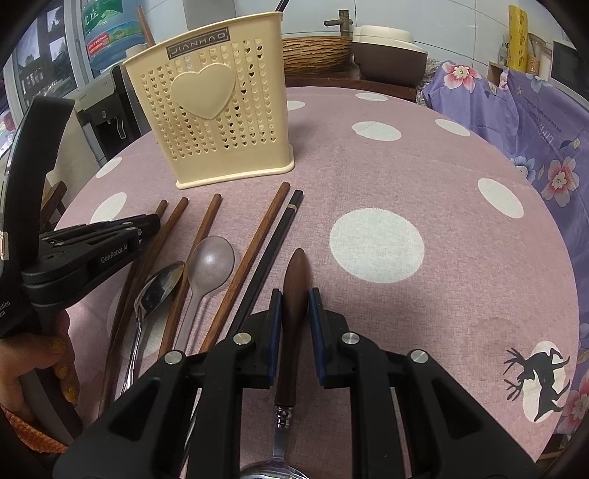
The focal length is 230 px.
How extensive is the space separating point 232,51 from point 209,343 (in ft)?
0.671

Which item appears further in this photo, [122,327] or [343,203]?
[343,203]

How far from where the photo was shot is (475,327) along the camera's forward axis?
104 mm

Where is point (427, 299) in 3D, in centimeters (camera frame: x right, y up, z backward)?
(8.5, -3.9, -12.3)

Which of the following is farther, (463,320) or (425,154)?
(425,154)

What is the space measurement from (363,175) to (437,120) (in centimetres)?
27.5

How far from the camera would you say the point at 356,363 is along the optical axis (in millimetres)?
66

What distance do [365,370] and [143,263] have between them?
0.604 ft

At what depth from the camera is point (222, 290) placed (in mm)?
142

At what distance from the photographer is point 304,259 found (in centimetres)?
14.2

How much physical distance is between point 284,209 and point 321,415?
0.498 ft

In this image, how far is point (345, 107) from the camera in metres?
0.350

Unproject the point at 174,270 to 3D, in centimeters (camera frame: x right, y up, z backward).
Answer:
(-8.9, -2.4, -14.9)

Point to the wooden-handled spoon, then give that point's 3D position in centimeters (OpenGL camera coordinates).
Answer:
(295, 280), at (0.0, -2.4, -12.9)

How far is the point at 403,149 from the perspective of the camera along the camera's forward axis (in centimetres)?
24.2

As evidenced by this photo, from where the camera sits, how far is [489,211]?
16.6 centimetres

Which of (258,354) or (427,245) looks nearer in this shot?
(258,354)

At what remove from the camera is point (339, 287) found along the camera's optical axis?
0.137m
